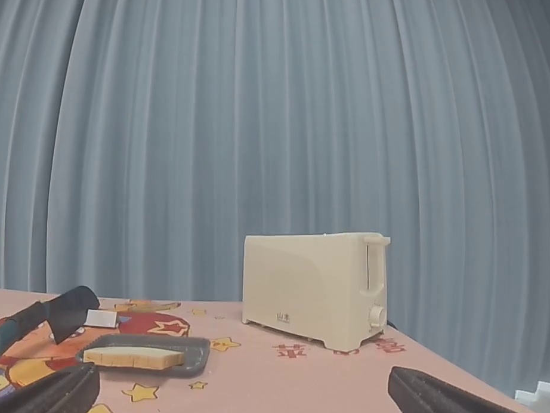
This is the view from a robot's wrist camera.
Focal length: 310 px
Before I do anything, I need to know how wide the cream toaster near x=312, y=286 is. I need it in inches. about 5.8 in
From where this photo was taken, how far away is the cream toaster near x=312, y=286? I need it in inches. about 16.8 in
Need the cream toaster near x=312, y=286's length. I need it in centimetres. about 23.2 cm
